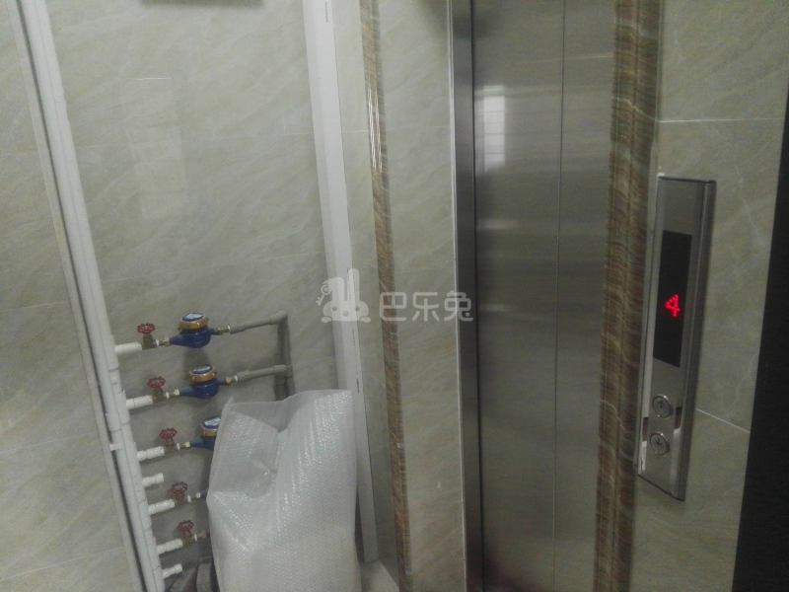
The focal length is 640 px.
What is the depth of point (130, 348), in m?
1.79
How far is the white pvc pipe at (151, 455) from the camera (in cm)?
190.8
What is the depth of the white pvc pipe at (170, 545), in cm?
200.2
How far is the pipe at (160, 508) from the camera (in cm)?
206.2
